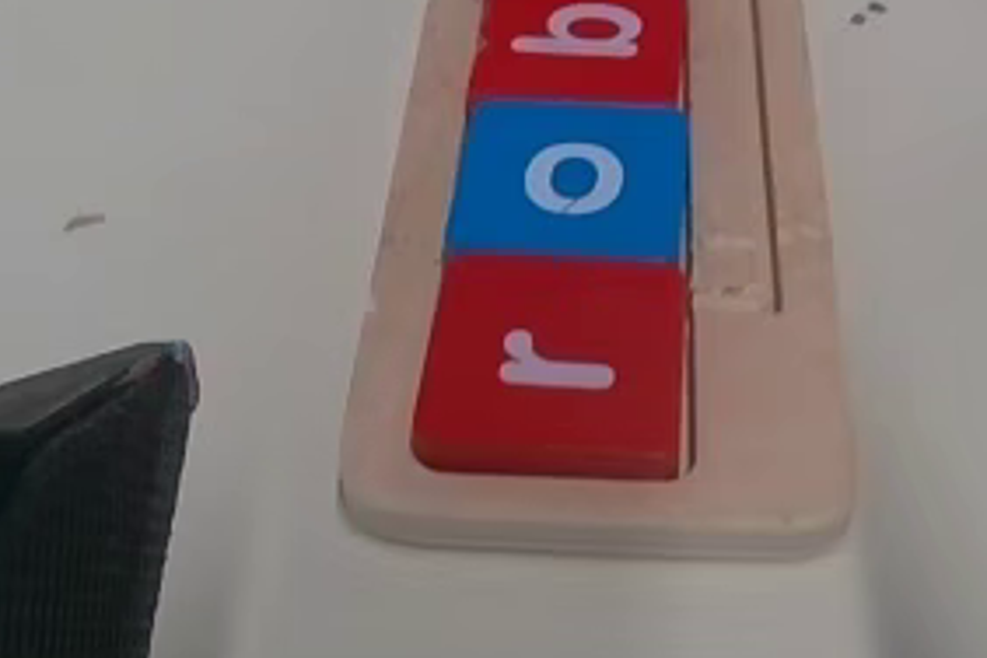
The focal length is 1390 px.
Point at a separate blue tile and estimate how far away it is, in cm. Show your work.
Pixel: (558, 176)
Edge pixels: (461, 176), (689, 185)
Size in pixels = sqrt((689 - 461)**2 + (185 - 176)**2) = 228 px
True size ~ 3.1 cm
Depth = focal length * true size / size in pixels = 1390 * 3.1 / 228 = 18.9 cm
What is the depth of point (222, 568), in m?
0.161
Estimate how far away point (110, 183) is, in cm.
20.9
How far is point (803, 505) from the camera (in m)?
0.159
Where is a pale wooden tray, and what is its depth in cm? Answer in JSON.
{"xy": [768, 491], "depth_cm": 16.0}
